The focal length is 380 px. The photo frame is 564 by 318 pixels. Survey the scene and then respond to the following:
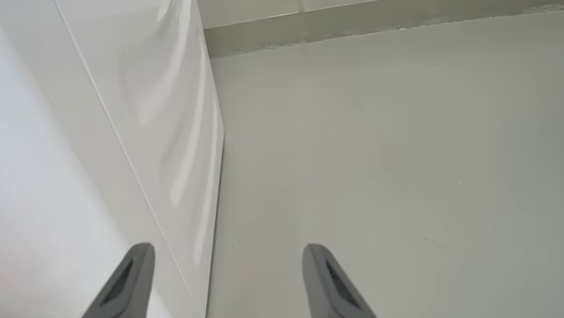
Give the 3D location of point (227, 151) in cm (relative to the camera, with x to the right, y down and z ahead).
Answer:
(-9.5, -1.2, 64.9)

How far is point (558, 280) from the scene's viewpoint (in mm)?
437

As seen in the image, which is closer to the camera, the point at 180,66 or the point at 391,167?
the point at 180,66

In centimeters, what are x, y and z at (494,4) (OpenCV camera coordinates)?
(43.7, -31.8, 88.5)

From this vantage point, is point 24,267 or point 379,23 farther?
point 379,23

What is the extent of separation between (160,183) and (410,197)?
0.363m

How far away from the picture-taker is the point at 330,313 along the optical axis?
0.078m

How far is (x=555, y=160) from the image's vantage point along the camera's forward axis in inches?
22.34

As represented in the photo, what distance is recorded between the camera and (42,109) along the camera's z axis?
0.521 feet

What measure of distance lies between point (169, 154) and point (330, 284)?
273 mm

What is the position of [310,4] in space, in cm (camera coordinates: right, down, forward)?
(5.9, -34.5, 89.9)

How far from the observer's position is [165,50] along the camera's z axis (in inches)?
13.73

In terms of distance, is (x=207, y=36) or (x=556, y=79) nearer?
(x=556, y=79)

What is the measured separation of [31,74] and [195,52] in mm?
349

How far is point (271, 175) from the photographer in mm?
597

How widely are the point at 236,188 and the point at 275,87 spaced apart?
283 millimetres

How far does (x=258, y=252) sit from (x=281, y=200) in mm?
95

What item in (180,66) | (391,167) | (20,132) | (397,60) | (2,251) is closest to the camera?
(20,132)

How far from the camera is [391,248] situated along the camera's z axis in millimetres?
481

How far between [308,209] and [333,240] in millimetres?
63

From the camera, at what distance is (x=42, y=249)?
0.224m

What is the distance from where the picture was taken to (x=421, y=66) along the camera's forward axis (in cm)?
77.8

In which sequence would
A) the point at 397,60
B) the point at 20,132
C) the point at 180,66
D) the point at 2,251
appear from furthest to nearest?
the point at 397,60 > the point at 180,66 > the point at 2,251 > the point at 20,132
